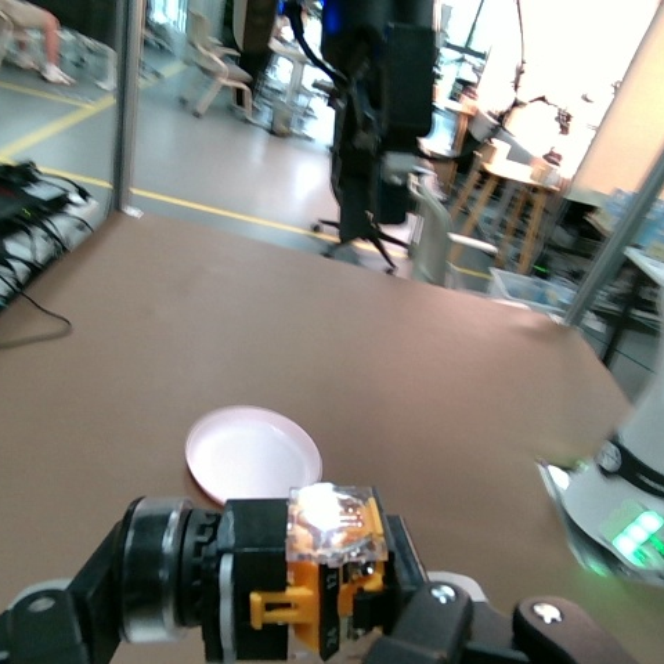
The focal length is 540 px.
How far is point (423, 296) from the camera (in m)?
1.457
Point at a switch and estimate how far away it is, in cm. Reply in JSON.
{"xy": [293, 578], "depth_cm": 12.3}
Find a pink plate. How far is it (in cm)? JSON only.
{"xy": [253, 453], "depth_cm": 78.7}
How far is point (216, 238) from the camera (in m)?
1.431
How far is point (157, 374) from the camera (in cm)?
90.4
